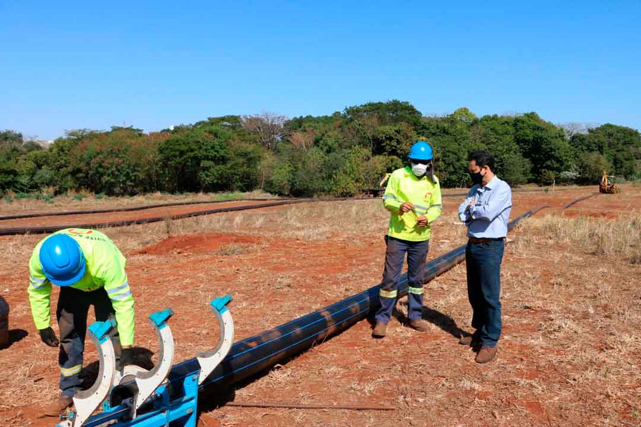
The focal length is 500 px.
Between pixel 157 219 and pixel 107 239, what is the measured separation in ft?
43.5

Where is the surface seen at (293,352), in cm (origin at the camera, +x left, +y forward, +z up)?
(24, 442, -124)

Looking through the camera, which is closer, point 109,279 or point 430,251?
point 109,279

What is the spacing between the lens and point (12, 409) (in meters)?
3.66

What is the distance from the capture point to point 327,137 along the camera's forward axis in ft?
145

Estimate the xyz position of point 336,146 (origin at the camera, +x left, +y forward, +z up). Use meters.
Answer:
(-1.25, 38.03, 5.17)

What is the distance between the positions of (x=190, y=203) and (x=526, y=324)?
69.0ft

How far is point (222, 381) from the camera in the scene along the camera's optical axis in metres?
3.56

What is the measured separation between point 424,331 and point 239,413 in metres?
2.39

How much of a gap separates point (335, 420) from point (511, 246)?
7613mm

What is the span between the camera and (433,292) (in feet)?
22.3

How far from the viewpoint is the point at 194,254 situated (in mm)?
10375

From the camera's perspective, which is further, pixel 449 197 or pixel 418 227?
pixel 449 197

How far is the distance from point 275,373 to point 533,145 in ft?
170

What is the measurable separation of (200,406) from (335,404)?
991mm

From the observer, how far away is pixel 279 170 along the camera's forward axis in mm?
32875

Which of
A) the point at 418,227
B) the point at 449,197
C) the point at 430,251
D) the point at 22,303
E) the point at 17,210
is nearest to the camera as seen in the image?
the point at 418,227

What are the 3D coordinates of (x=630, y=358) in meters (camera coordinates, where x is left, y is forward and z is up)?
(-2.72, 4.36, -1.28)

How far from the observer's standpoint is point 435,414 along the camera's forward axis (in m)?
3.56

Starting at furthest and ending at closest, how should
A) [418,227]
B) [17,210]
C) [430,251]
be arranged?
[17,210], [430,251], [418,227]

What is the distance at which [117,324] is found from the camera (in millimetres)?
3312

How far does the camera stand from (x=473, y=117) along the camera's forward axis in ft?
230

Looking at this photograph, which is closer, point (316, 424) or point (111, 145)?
point (316, 424)
